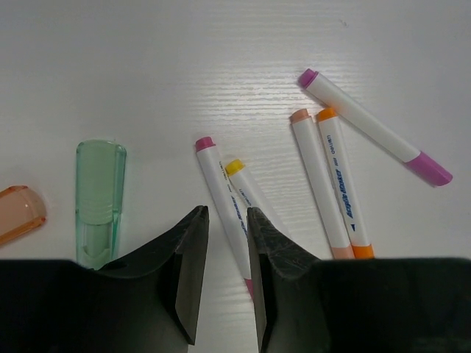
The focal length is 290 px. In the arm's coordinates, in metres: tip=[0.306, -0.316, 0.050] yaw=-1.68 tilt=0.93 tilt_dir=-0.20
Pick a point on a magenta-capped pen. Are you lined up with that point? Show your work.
Magenta-capped pen: pixel (219, 187)
Going straight down, the gripper lands at: (222, 208)
Offset right in the picture ≈ -0.001 m
Offset up in the picture ≈ 0.013 m
Picture right, in the arm's axes = (cos(yaw), sin(yaw)) = (cos(-1.68), sin(-1.68)) = (-0.109, -0.994)
Picture up, in the arm's axes = (-sin(yaw), cos(yaw)) = (0.994, -0.109)
Move = offset right × picture right + offset up × picture up = -0.001 × (-0.109, -0.994) + 0.013 × (0.994, -0.109) = (0.013, 0.000) m
New position = tip + move = (0.306, -0.316) + (0.013, 0.000) = (0.319, -0.316) m
Length of the move = √(0.013² + 0.000²) = 0.013 m
Lined up (within 0.02 m)? 0.013 < 0.02, so yes
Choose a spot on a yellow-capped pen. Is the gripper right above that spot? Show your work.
Yellow-capped pen: pixel (245, 188)
Going straight down, the gripper lands at: (222, 208)
Offset right in the picture ≈ 0.015 m
Offset up in the picture ≈ 0.013 m
Picture right, in the arm's axes = (cos(yaw), sin(yaw)) = (cos(-1.68), sin(-1.68)) = (-0.109, -0.994)
Picture up, in the arm's axes = (-sin(yaw), cos(yaw)) = (0.994, -0.109)
Move = offset right × picture right + offset up × picture up = 0.015 × (-0.109, -0.994) + 0.013 × (0.994, -0.109) = (0.011, -0.016) m
New position = tip + move = (0.306, -0.316) + (0.011, -0.016) = (0.317, -0.332) m
Length of the move = √(0.011² + (-0.016)²) = 0.019 m
Lined up (within 0.02 m)? 0.019 < 0.02, so yes
